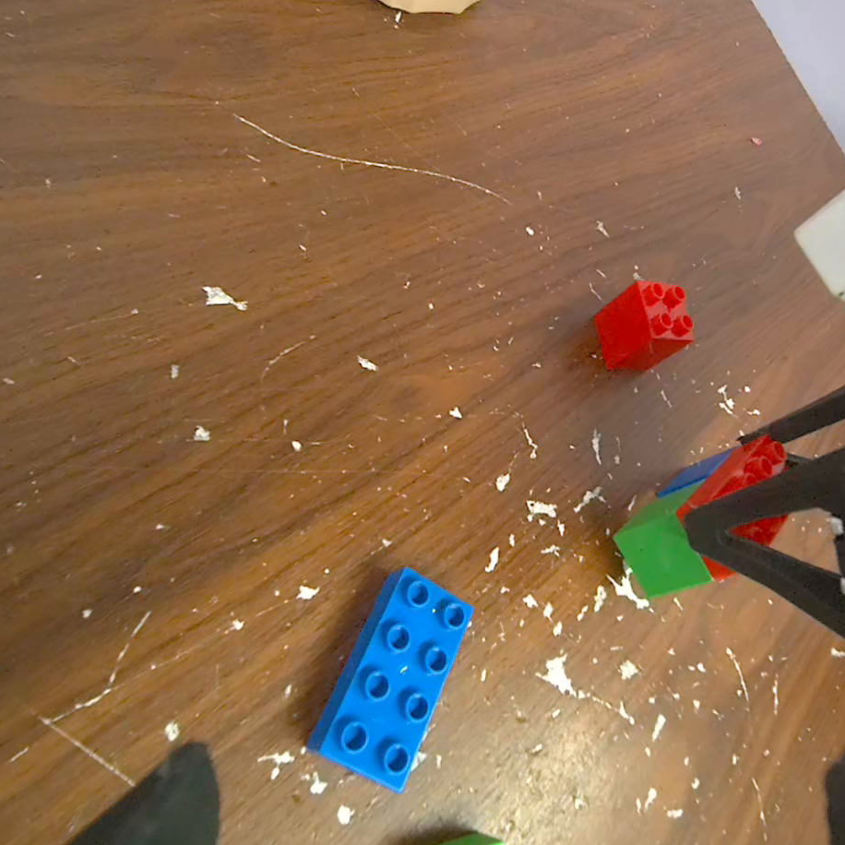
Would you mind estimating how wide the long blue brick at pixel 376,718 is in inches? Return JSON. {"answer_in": 1.4}
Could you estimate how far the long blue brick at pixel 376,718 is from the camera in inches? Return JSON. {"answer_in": 8.2}
